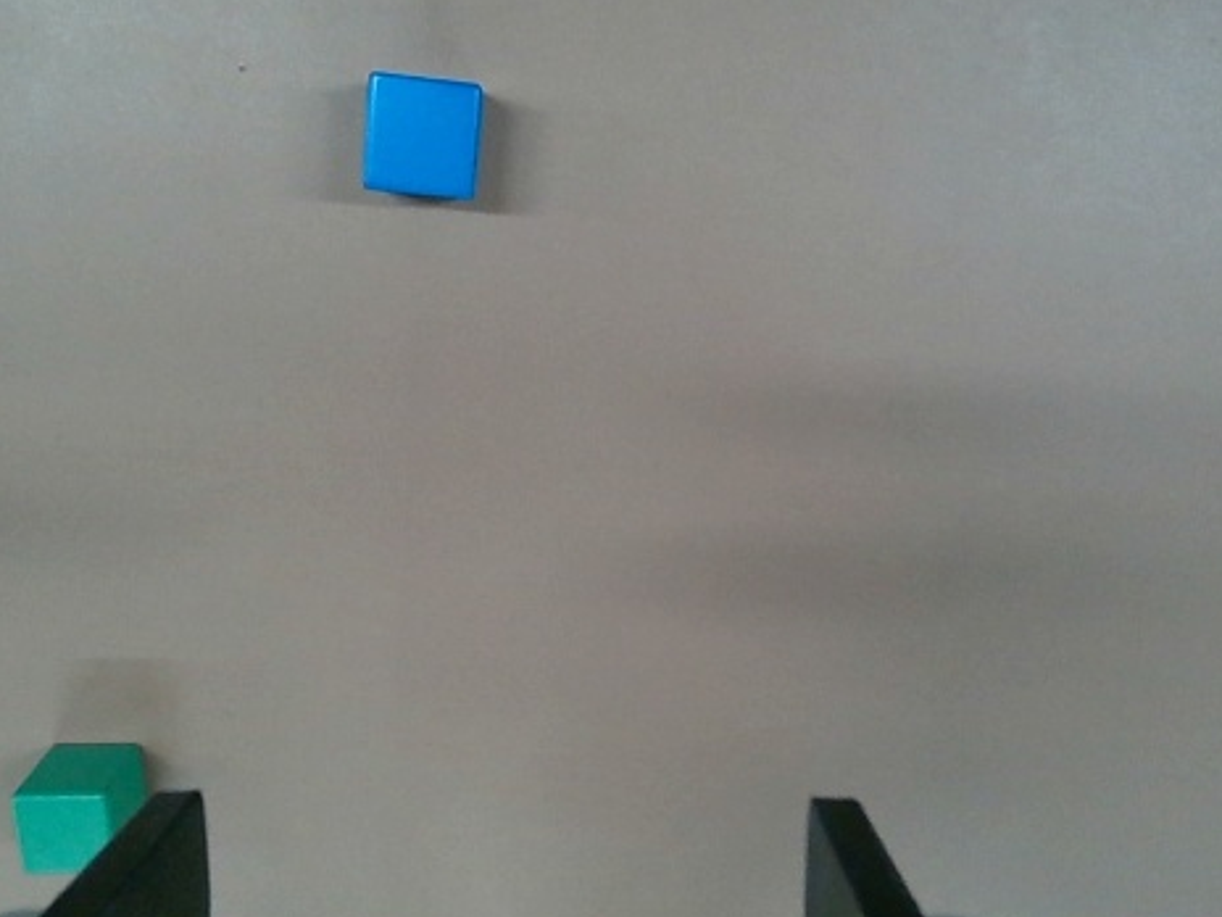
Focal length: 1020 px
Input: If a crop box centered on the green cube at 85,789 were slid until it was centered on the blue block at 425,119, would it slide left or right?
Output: Right.
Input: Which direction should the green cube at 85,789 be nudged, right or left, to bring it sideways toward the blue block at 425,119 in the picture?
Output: Right.
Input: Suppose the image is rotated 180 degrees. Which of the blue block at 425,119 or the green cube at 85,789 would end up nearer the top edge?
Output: The green cube.
